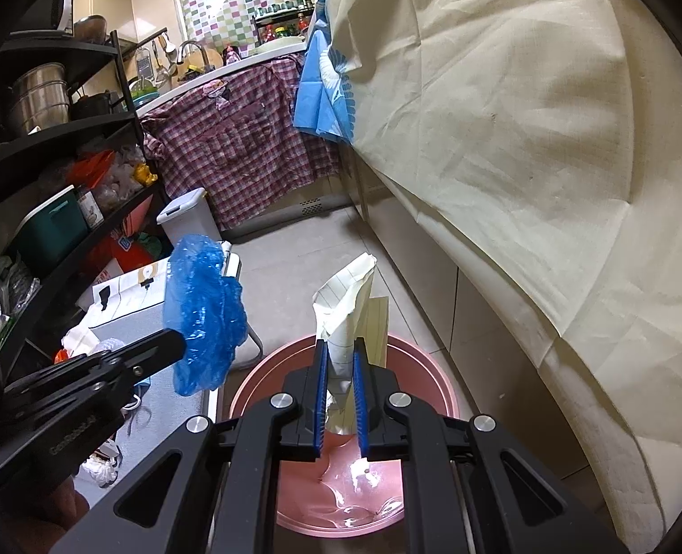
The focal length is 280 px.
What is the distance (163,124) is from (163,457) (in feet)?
4.273

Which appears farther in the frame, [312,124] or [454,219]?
[312,124]

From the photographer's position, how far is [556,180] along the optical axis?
0.298 feet

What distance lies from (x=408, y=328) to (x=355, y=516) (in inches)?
18.17

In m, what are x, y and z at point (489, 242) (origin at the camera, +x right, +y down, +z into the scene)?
(0.091, -0.022, 0.151)

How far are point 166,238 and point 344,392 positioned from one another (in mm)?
1326

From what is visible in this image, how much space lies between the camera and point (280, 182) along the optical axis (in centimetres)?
115.0

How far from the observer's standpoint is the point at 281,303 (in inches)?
34.13

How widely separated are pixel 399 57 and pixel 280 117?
0.947 meters

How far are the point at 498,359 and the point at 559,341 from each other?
0.214 m

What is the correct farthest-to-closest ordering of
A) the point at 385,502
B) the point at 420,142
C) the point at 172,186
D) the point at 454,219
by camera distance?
1. the point at 172,186
2. the point at 385,502
3. the point at 420,142
4. the point at 454,219

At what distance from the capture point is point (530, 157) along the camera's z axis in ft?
0.337

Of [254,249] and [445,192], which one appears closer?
[445,192]

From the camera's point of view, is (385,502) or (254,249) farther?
(254,249)

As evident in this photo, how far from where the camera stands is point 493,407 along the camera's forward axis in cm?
31.5

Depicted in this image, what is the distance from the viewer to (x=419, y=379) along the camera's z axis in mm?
301

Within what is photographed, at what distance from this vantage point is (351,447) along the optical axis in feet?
1.390

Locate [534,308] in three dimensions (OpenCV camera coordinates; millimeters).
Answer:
(100, 16, 115)

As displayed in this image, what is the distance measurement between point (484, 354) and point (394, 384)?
0.293 m

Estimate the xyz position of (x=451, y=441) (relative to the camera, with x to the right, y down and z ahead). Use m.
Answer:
(0.032, 0.047, 0.064)

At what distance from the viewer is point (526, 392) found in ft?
0.727

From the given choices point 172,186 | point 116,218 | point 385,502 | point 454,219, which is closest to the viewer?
point 454,219

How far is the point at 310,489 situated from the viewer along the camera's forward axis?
13.63 inches
